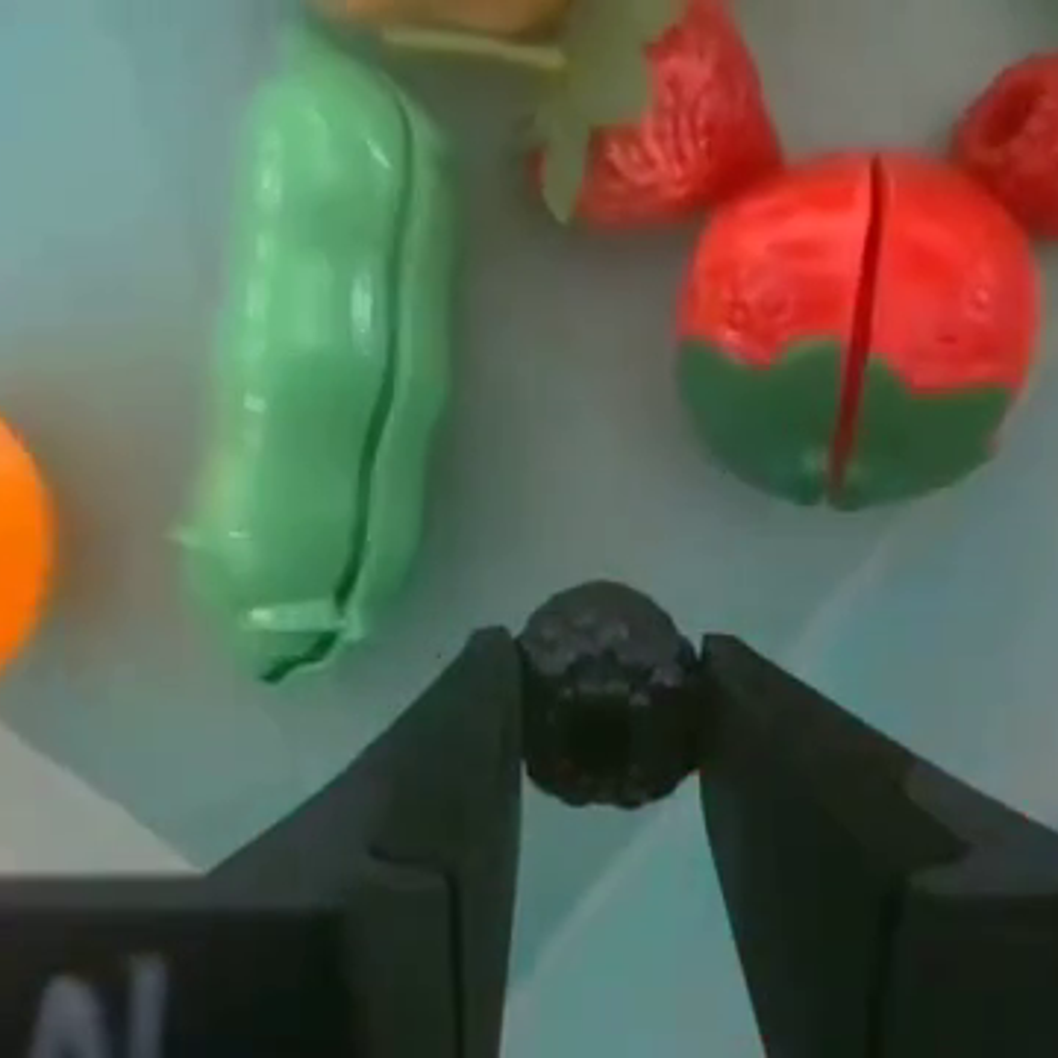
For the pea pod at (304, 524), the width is 1.2 inches.
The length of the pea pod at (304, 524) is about 3.2 inches.
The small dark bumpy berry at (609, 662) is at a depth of 3.8 inches.
